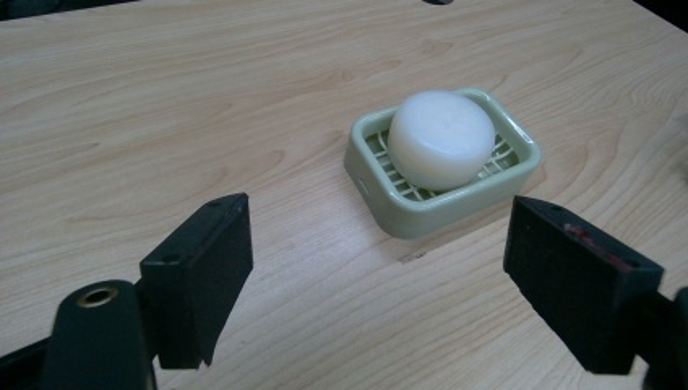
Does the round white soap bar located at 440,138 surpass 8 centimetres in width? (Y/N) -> N
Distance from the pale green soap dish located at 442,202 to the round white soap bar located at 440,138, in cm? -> 3.8 centimetres
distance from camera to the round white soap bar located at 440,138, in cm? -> 21.1 centimetres
